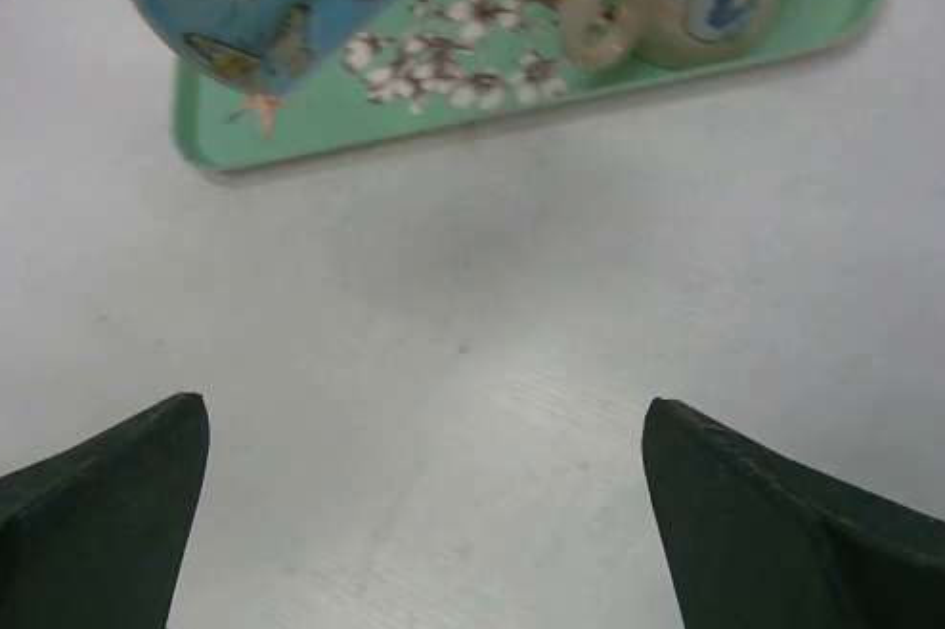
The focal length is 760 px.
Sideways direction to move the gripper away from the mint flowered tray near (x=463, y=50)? Left.
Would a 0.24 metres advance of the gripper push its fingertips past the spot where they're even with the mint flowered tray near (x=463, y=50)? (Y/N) N.
